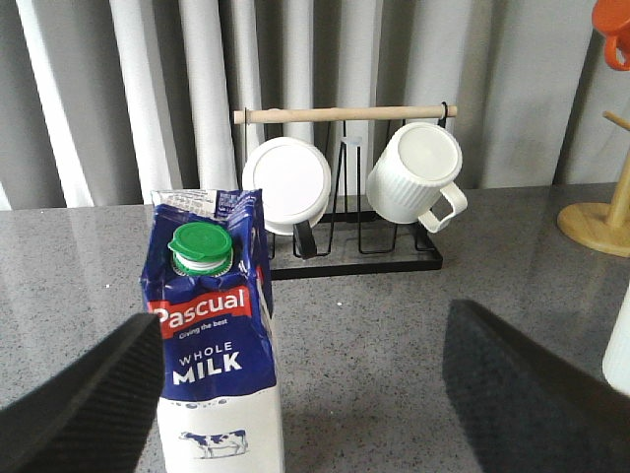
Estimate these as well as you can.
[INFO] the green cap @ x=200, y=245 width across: 3.0 centimeters
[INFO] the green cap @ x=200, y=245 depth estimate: 24.7 centimeters
